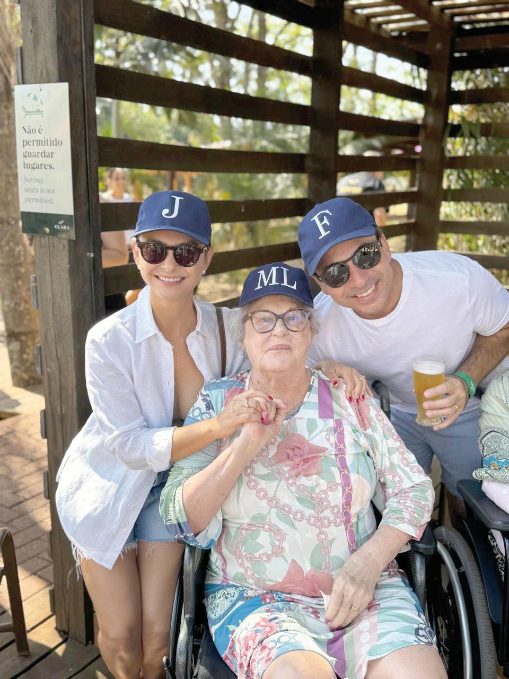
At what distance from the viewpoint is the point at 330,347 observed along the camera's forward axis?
7.51 feet

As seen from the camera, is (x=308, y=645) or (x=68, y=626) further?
(x=68, y=626)

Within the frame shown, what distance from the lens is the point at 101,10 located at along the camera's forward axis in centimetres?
222

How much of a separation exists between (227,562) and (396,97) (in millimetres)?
4427

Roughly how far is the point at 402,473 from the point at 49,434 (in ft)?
4.54

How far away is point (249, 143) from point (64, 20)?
10972 millimetres

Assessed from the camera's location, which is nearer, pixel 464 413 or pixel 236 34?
pixel 464 413

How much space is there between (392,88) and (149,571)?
4303mm

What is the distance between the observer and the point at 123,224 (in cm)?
238

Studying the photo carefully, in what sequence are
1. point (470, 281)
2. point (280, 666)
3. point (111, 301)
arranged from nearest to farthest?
point (280, 666)
point (470, 281)
point (111, 301)

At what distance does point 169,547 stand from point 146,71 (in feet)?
26.5

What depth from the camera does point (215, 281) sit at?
13.8 m

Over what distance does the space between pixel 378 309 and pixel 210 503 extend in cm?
87

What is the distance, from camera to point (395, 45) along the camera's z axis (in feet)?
16.4

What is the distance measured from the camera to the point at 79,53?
2.08 meters

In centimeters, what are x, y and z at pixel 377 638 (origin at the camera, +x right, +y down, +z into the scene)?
(32, 76, 160)

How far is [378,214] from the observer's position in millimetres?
6207

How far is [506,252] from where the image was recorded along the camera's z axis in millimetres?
6133

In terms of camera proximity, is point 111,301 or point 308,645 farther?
point 111,301

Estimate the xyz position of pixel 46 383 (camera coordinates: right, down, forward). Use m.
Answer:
(-0.81, 0.17, 2.42)

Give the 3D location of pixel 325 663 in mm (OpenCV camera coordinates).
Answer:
(173, 787, 1518)

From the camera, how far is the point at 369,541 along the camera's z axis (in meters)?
1.76

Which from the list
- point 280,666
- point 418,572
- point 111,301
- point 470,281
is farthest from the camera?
point 111,301
